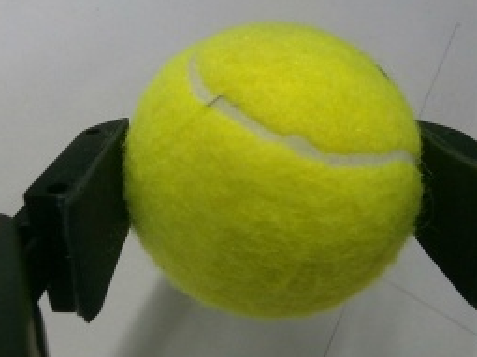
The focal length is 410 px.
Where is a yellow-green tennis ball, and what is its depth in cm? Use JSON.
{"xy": [272, 144], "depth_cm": 7.5}
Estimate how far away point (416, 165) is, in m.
0.087
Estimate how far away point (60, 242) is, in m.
0.074
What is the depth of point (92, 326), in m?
0.137
